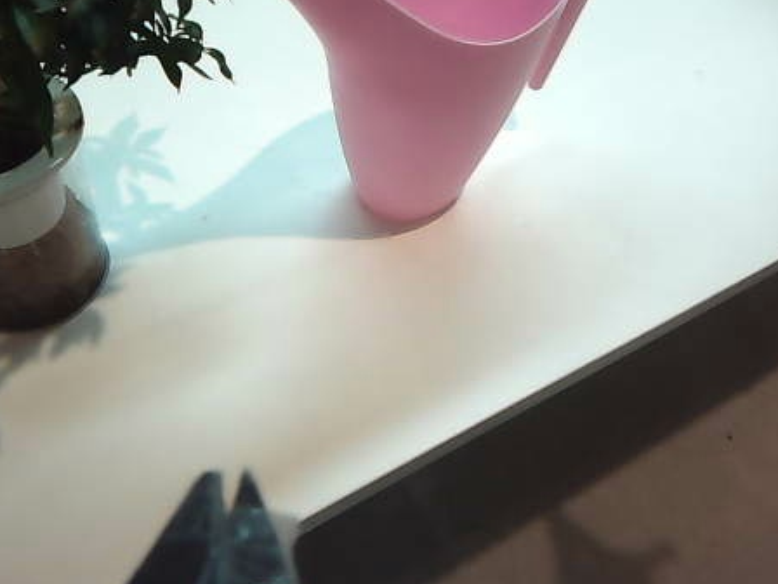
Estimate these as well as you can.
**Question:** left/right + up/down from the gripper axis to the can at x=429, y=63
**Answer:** right 3.0 in and down 2.8 in

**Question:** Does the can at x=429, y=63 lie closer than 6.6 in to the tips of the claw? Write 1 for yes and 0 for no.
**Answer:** 0

